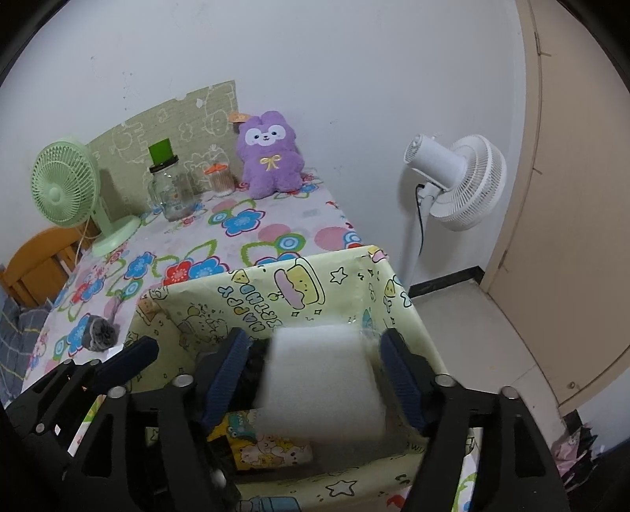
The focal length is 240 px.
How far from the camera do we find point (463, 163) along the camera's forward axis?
49.2 cm

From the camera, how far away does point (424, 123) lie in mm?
585

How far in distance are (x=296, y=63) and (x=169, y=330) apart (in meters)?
0.621

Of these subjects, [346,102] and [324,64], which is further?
[346,102]

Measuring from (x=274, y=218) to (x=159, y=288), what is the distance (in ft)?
0.935

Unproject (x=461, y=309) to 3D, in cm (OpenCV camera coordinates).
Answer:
(75.6, 19.9, 106.0)

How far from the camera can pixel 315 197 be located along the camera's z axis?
47.2 centimetres

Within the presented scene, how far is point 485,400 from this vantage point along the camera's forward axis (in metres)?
0.061

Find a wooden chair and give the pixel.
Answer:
(39,260)

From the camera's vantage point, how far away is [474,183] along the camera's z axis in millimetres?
456

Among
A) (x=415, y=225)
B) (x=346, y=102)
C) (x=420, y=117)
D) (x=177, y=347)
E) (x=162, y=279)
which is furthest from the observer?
(x=415, y=225)

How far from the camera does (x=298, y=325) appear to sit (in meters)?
0.206

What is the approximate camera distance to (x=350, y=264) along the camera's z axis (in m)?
0.179

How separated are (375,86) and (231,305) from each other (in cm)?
65.5

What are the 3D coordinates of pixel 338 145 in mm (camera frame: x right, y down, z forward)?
(70, -342, 604)

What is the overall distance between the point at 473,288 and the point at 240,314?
53.20 inches

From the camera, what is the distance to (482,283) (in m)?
1.102

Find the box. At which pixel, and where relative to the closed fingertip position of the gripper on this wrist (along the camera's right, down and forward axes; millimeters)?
[307,284], offset (-5, -26, 53)

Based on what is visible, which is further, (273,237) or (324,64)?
(324,64)
